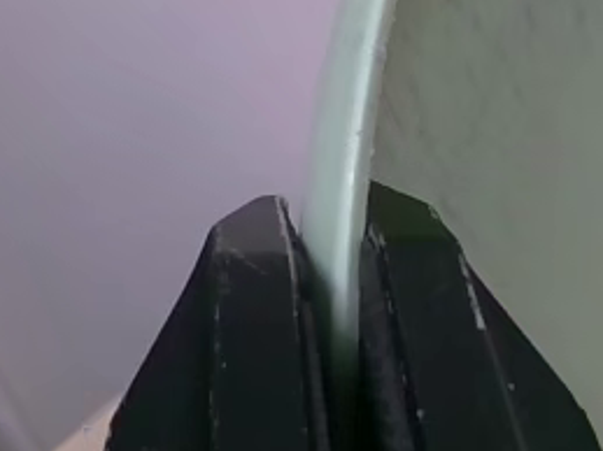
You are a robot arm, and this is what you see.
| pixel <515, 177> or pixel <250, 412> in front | pixel <250, 412> |
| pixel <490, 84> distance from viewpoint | 0.125 meters |
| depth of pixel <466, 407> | 0.066 meters |
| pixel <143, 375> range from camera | 0.069 meters |
